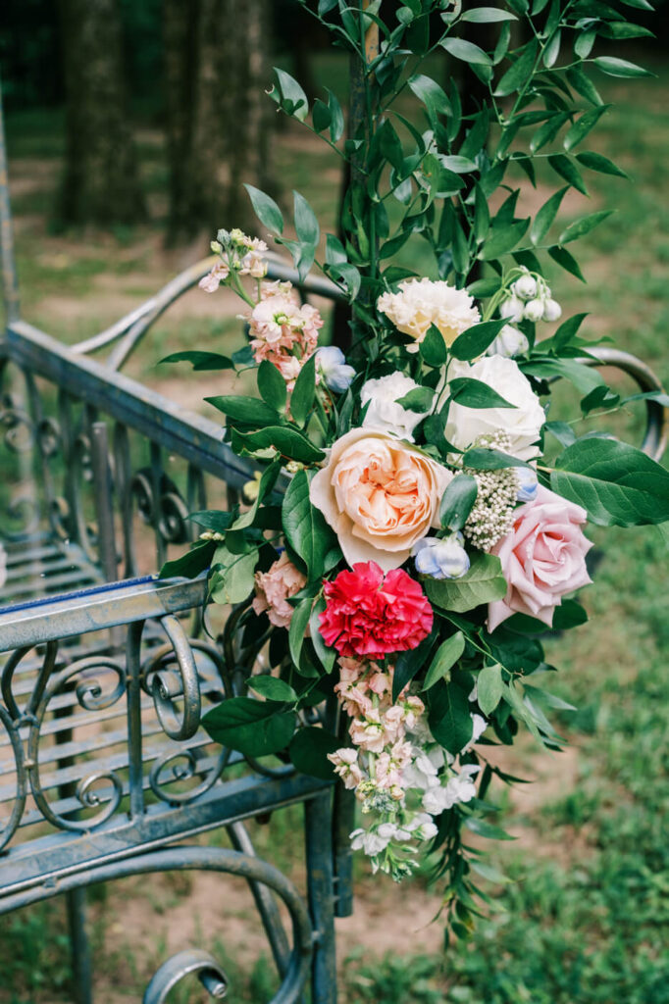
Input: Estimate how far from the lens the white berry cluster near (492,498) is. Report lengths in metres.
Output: Around 0.927 m.
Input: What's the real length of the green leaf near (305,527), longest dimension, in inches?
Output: About 2.4 in.
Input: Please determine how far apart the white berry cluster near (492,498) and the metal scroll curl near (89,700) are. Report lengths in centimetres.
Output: Close to 30.2 cm.
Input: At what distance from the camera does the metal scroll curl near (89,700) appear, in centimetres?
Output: Estimated at 103.3 cm.
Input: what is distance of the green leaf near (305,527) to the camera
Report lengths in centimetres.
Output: Close to 93.1 cm.
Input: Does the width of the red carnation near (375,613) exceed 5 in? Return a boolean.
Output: False
